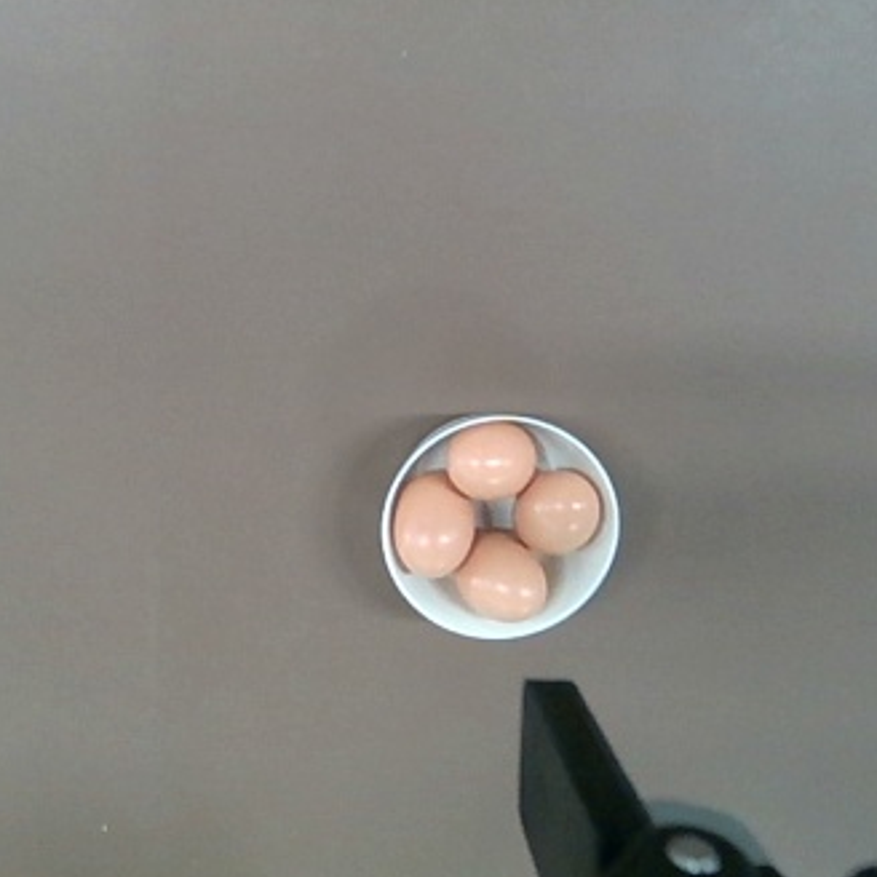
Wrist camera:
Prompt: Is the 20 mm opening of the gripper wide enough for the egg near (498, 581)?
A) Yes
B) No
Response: B

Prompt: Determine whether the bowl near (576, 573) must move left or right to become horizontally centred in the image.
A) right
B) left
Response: B

